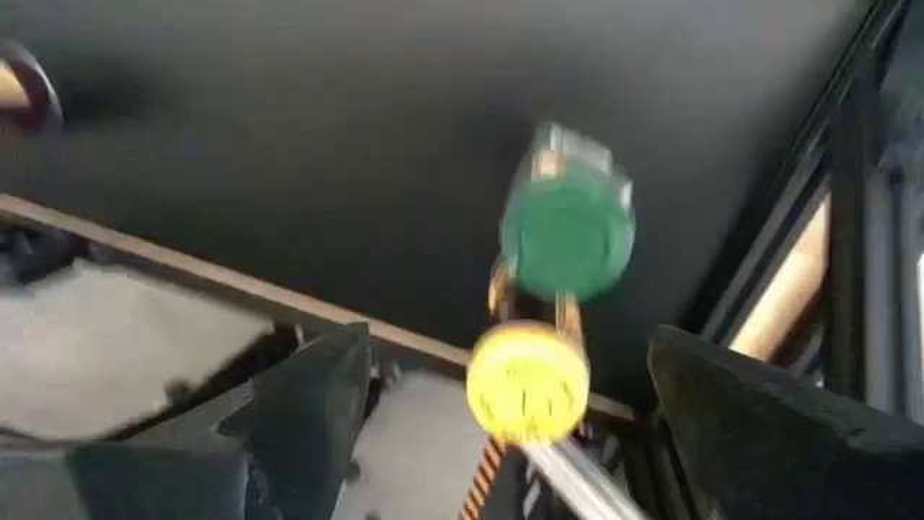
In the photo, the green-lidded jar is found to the right of the gripper.
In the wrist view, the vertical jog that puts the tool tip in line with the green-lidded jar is 0.013 meters up.
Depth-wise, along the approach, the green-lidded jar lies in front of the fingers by 0.064 meters.
